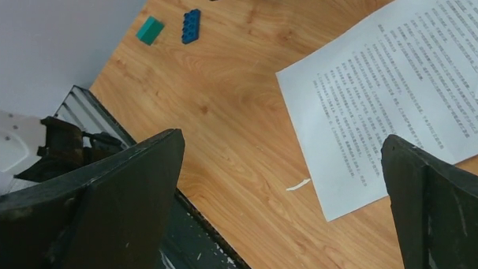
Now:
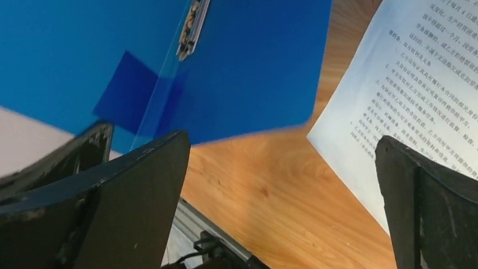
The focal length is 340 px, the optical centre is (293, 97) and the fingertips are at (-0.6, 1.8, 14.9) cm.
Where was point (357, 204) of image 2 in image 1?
[290, 132]
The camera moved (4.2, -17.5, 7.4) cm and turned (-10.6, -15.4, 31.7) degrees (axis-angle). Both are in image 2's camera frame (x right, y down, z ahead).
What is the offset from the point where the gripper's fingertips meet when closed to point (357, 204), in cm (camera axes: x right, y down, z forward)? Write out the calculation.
Same point in image 1: (290, 132)
Lens distortion: small
With the camera's turn undone = (290, 132) rotated by (10.6, 15.4, -31.7) degrees = (381, 43)
Disparity in y = 43 - 204 = -161 px
Pixels from centre = 43 - 97 = -54 px
Depth = (focal length * move down - pixels from centre * move ahead) / disparity = (340 * (-17.5) - (-54) * 7.4) / (-161) = (-5950 - (-399.6)) / (-161) = -5550.4 / (-161) = 34.5 cm
Right of the camera = (x - centre x) * depth / focal length = (357 - 293) * 34.5 / 340 = 6.5 cm
Down from the camera = (y - centre y) * depth / focal length = (204 - 97) * 34.5 / 340 = 10.9 cm
From the fingertips = (right, down, depth) - fingertips = (6.5, 10.9, 34.5) - (-0.6, 1.8, 14.9) = (7.1, 9.1, 19.6) cm
Is that point where the fingertips would close? no
